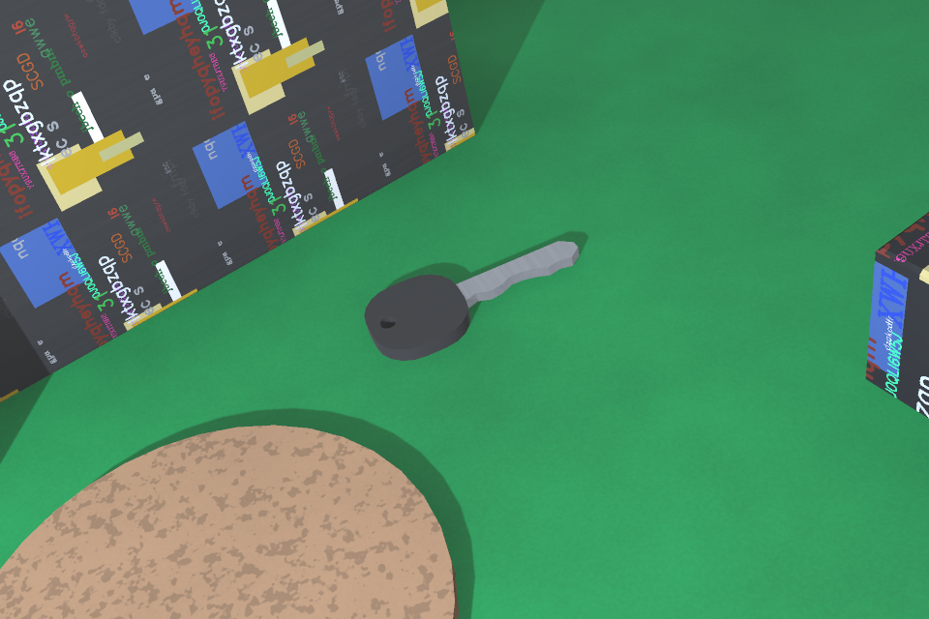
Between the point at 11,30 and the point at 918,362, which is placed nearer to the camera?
the point at 918,362

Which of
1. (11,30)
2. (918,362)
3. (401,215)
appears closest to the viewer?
(918,362)

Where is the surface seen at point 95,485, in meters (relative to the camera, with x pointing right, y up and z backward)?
(-0.081, -0.039, -0.248)

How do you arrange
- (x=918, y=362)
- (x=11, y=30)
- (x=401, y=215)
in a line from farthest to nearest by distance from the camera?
(x=401, y=215)
(x=11, y=30)
(x=918, y=362)

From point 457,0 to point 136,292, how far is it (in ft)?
0.540

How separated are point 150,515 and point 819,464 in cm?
13.8

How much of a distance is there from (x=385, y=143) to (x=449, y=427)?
96 millimetres

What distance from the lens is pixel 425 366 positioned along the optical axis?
0.261 meters

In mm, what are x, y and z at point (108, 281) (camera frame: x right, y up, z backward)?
(-88, 7, -279)

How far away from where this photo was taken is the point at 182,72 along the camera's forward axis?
26.3 cm

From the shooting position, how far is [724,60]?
12.97 inches

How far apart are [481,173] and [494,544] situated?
4.84 inches

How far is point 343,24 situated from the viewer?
28.1cm

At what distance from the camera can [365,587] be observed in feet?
0.705

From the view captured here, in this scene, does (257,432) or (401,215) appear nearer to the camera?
(257,432)

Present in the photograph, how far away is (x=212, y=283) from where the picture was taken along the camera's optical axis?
11.75 inches

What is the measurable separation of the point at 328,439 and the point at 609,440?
0.198 feet

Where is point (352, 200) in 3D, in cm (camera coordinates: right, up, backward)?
(-3.1, 3.0, -31.1)

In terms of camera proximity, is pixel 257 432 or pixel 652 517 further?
pixel 257 432

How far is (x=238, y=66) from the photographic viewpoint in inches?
10.65

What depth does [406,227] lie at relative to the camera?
30.0cm

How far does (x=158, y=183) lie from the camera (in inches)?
10.78

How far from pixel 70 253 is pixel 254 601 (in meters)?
0.102
